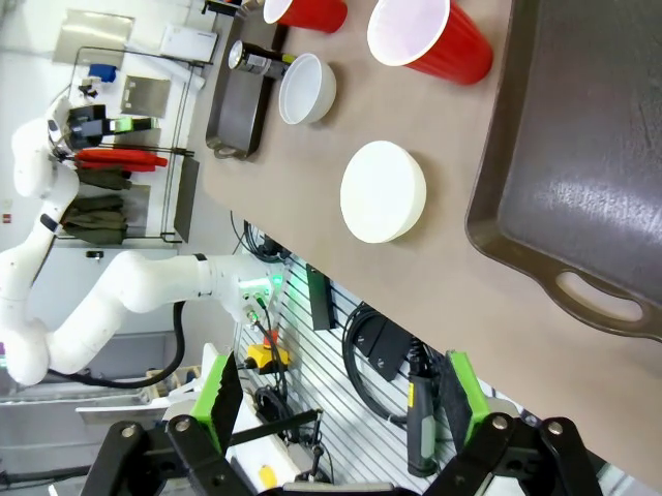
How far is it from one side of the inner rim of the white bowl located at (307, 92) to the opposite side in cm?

10.9

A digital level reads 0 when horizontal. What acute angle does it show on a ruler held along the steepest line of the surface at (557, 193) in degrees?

1

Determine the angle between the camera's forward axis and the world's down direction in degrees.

51

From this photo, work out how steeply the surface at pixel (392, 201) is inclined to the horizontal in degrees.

2

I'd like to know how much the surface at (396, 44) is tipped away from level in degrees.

63

